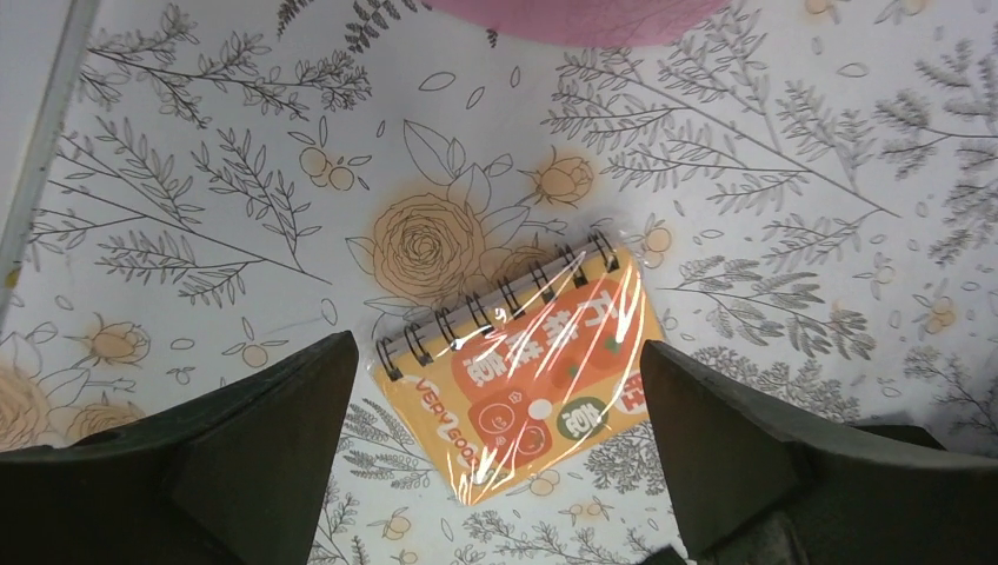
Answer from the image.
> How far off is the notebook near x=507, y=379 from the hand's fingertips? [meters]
0.05 meters.
